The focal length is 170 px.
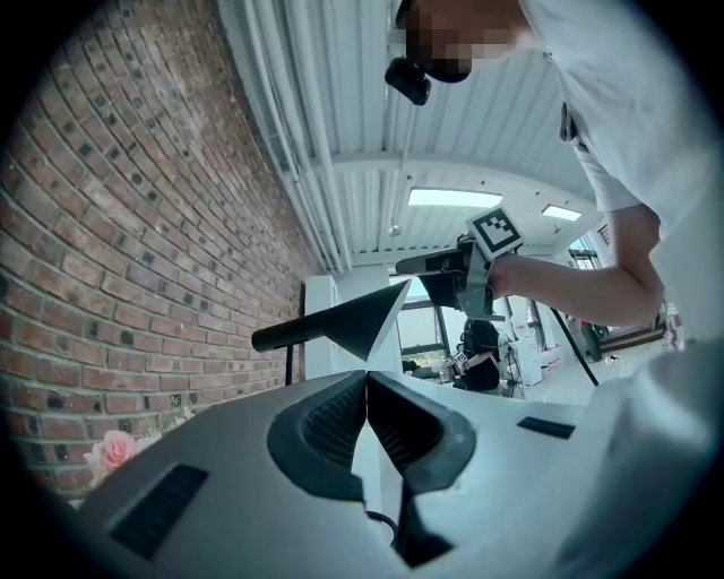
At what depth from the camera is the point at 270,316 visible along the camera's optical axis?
3.486 ft

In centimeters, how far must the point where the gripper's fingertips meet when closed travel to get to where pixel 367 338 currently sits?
12.0

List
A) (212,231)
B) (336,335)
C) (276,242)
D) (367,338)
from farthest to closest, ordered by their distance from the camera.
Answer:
(276,242) > (212,231) > (336,335) > (367,338)

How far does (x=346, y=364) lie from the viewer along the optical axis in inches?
100.00

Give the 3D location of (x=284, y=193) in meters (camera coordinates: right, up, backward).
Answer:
(-0.729, 0.857, -1.396)

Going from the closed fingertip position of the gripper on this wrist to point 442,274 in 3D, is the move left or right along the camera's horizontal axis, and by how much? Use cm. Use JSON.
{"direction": "right", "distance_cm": 11.5}

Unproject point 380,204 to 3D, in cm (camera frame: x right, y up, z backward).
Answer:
(24.2, 112.9, -221.5)

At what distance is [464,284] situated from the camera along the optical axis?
9.25 inches

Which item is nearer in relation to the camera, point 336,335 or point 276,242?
point 336,335

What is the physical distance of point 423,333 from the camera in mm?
3089

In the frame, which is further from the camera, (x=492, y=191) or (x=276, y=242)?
(x=492, y=191)

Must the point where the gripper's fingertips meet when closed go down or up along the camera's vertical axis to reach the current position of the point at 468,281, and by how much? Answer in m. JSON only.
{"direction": "up", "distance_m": 0.060}

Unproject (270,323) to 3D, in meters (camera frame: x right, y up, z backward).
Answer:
(-0.619, -0.256, -1.055)

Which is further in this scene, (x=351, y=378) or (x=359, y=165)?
(x=359, y=165)

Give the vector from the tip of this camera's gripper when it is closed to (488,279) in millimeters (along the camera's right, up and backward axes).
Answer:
(166, 62, -97)

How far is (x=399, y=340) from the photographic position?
3.007m

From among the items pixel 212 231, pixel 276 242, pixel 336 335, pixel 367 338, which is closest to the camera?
pixel 367 338

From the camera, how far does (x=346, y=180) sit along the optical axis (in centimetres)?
179.7

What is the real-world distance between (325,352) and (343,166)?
1740 mm

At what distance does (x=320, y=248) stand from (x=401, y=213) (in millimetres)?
1282

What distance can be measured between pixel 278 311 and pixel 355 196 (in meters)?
1.669

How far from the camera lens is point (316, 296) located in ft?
5.386

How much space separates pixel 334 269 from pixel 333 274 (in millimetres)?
153

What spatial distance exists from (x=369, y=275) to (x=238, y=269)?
8.324ft

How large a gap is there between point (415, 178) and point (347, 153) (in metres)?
0.872

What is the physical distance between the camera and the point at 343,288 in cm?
307.8

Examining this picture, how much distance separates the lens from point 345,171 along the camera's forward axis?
1.483 m
